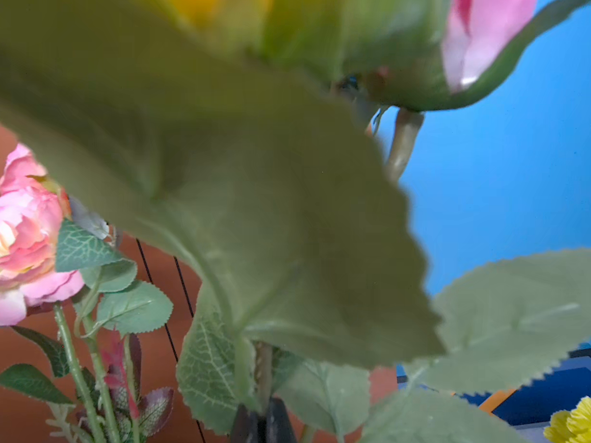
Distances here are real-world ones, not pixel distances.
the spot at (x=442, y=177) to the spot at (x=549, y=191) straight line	112 millimeters
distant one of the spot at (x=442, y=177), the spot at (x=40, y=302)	the spot at (x=442, y=177)
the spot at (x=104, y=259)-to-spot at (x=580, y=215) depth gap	246 millimeters
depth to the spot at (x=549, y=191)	367 millimeters
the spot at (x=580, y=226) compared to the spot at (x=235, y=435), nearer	the spot at (x=235, y=435)
